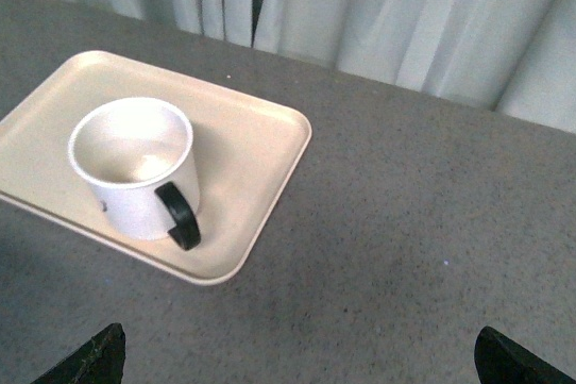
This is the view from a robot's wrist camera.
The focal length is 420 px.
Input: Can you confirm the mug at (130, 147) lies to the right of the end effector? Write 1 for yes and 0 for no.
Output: 0
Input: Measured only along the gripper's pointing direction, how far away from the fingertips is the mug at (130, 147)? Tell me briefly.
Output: Depth-wise, along the approach, the mug at (130, 147) lies in front of the fingers by 28.8cm.
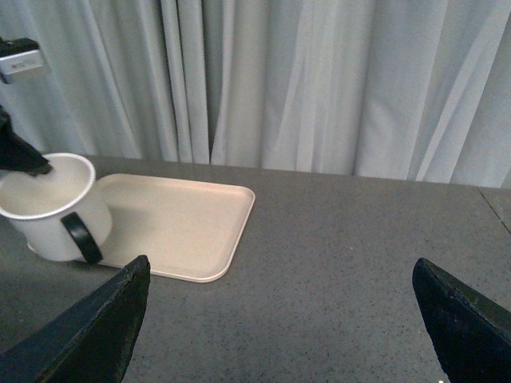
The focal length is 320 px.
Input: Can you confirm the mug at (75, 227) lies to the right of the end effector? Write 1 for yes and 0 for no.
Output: 0
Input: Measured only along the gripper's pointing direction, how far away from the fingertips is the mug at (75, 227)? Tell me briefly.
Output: Depth-wise, along the approach, the mug at (75, 227) lies in front of the fingers by 19.7cm.
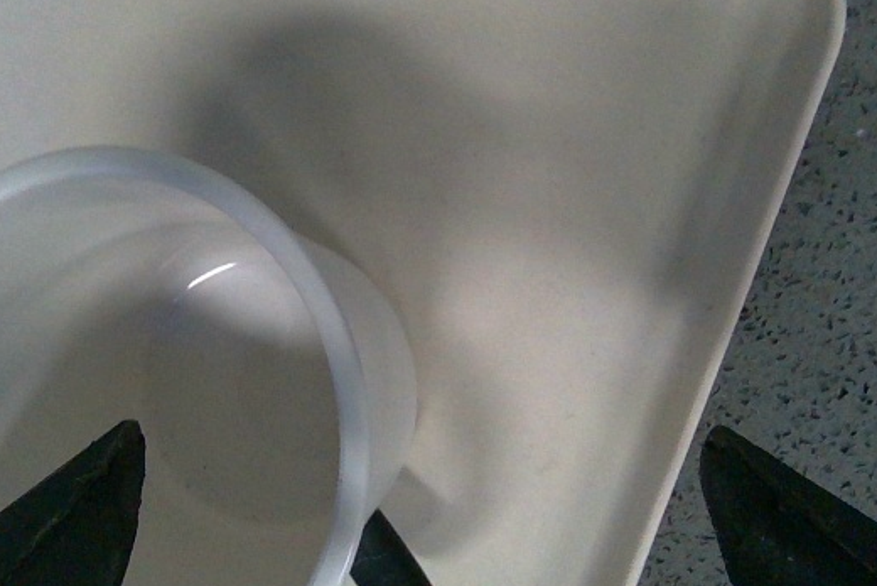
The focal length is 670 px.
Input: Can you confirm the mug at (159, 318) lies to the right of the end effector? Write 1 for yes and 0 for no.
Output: 0
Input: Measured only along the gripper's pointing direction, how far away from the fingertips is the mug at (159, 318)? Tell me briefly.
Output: Depth-wise, along the approach, the mug at (159, 318) lies in front of the fingers by 8.0cm.
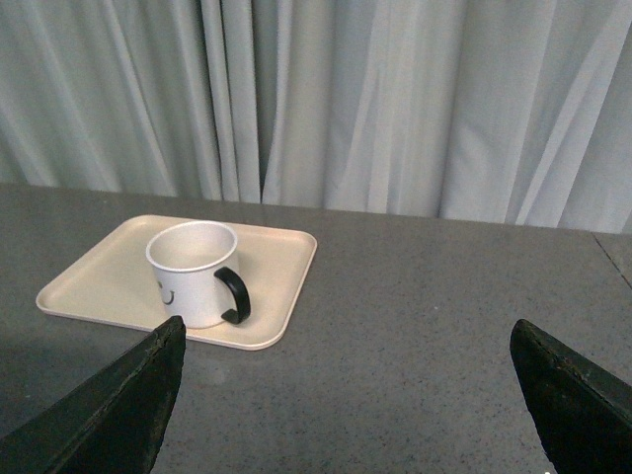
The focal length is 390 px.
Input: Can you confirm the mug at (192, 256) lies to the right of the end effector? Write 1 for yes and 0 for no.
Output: 0
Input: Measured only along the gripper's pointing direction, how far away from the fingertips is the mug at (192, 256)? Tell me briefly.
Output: Depth-wise, along the approach, the mug at (192, 256) lies in front of the fingers by 31.4cm.
